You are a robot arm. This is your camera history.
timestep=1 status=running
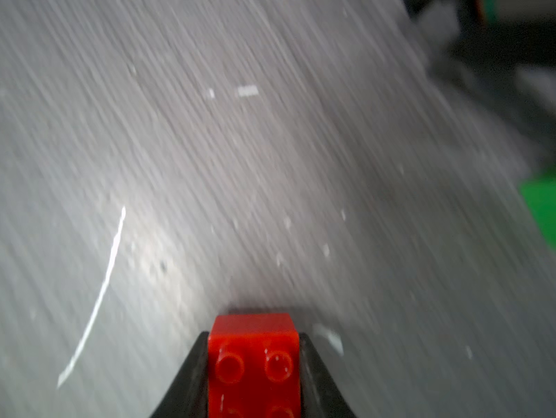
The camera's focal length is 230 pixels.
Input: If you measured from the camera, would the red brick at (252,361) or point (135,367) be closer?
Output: the red brick at (252,361)
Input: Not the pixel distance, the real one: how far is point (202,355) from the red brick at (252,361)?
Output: 0.017 m
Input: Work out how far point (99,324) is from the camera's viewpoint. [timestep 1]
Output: 0.098 m
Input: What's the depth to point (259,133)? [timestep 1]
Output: 0.106 m
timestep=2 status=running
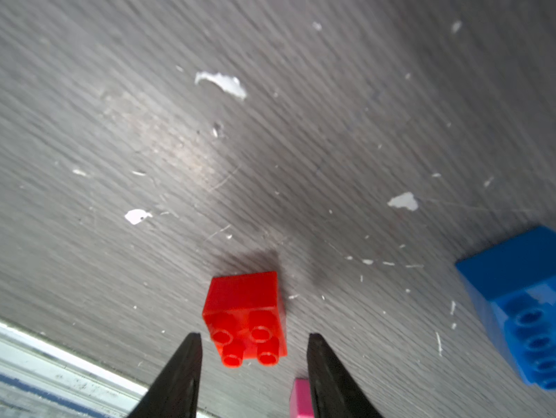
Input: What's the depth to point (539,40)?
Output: 0.067 m
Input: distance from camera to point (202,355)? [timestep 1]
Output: 0.077 m
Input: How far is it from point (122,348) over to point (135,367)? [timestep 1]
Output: 0.010 m
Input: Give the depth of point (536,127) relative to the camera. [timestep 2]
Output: 0.077 m
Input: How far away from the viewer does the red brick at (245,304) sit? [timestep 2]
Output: 0.095 m
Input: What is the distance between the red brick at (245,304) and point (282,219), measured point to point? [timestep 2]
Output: 0.036 m
